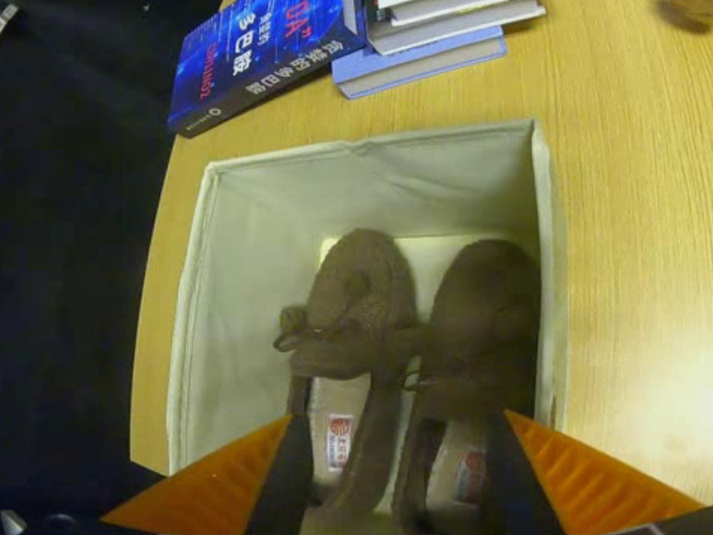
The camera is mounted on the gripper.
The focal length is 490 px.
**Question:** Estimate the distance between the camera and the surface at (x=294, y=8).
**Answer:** about 442mm

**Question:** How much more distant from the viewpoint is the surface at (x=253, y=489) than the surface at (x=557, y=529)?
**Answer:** about 24mm

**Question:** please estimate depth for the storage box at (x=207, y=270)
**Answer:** about 276mm

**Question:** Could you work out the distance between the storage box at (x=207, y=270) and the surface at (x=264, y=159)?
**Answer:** about 80mm

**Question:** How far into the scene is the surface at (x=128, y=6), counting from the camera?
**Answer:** about 737mm

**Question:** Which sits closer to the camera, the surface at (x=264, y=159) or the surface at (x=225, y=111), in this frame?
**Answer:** the surface at (x=264, y=159)

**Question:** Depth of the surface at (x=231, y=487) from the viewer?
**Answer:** about 103mm

